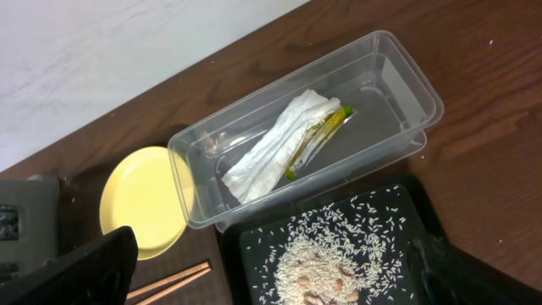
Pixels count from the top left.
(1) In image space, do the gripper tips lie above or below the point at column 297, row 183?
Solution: Below
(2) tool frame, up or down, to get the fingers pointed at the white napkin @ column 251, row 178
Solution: Down
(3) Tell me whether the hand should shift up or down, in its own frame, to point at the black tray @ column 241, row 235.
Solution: Down
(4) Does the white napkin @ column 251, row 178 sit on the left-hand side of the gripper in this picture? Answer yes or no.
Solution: Yes
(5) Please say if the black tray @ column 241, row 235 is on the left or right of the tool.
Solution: Left
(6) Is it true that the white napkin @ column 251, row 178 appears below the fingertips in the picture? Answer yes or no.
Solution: No
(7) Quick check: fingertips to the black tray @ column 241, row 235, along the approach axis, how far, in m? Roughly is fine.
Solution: 0.25 m
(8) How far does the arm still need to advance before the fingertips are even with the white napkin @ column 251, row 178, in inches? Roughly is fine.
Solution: 11 in
